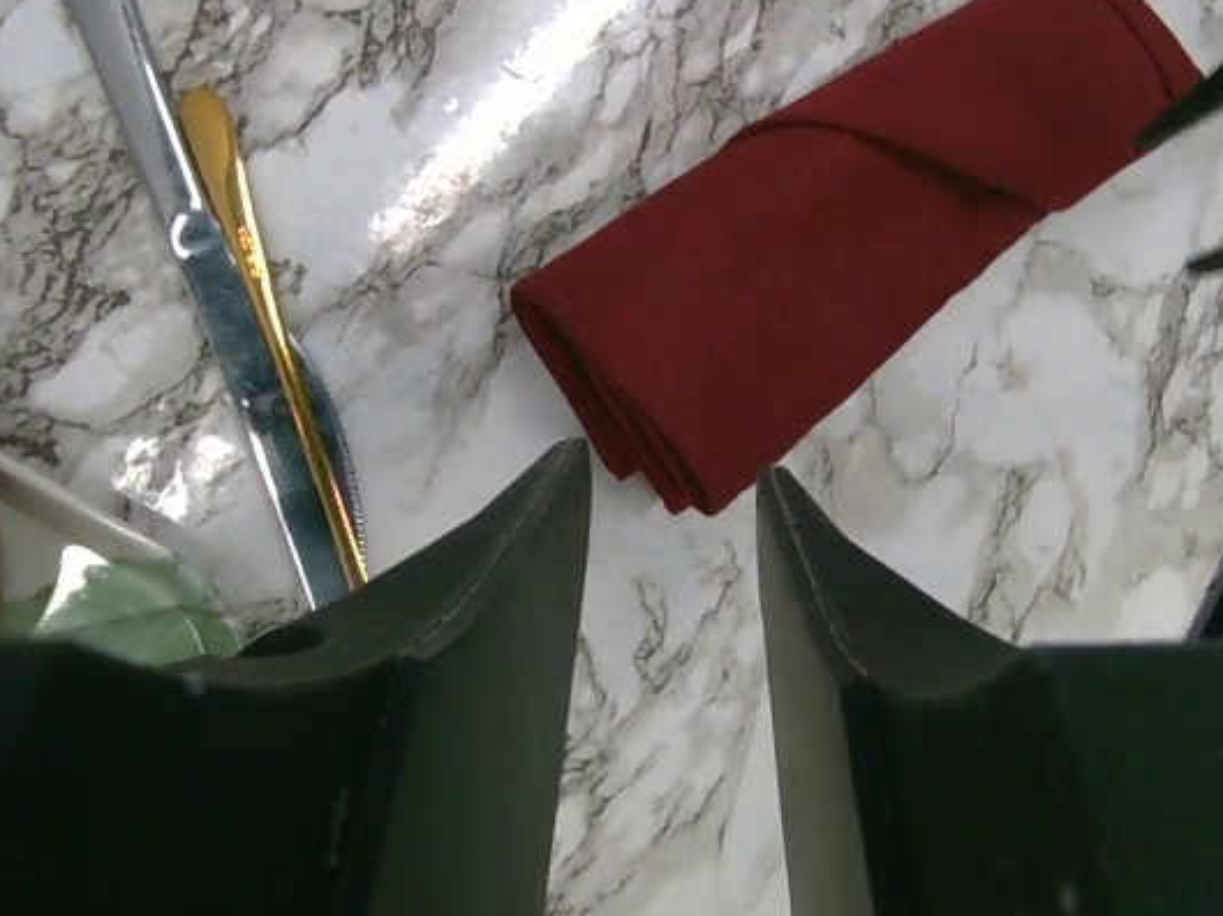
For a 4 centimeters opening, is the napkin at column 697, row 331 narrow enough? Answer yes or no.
no
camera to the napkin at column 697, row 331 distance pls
25 centimeters
